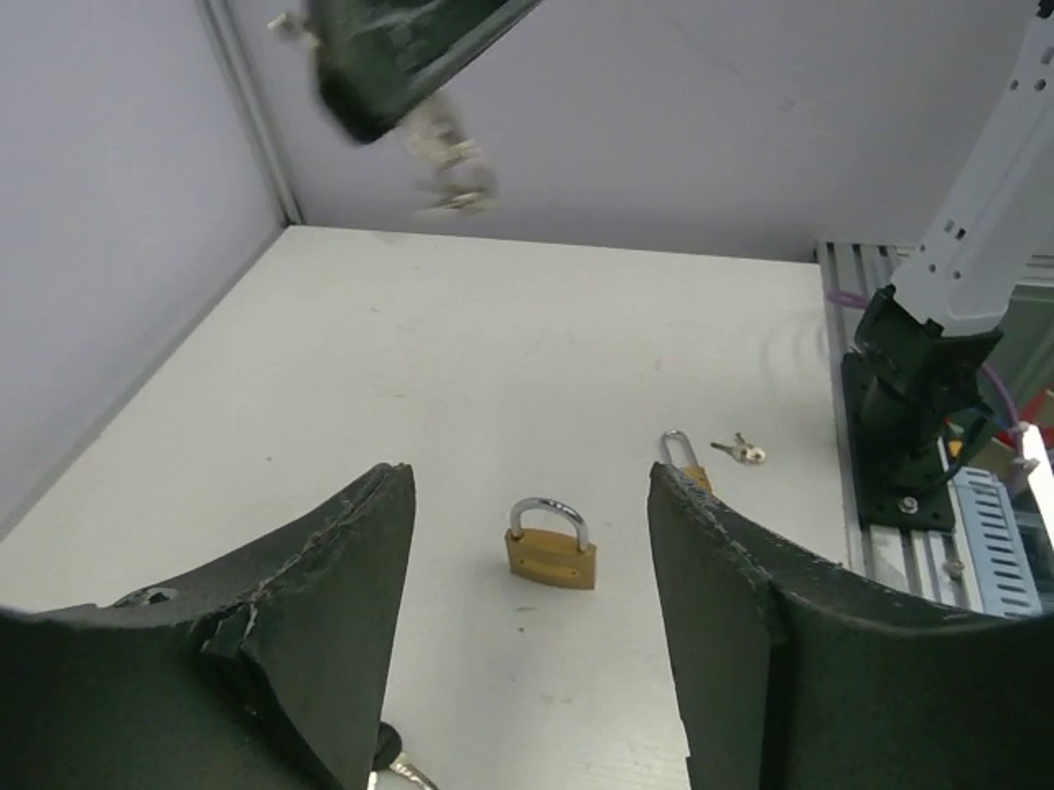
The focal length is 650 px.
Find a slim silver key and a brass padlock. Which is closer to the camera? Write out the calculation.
Slim silver key: pixel (745, 453), depth: about 56.6 cm
Brass padlock: pixel (547, 558), depth: about 46.8 cm
Depths: 46.8 < 56.6
Closer to the camera: brass padlock
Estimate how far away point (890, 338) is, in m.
0.481
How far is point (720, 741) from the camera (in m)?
0.086
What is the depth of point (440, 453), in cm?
59.4
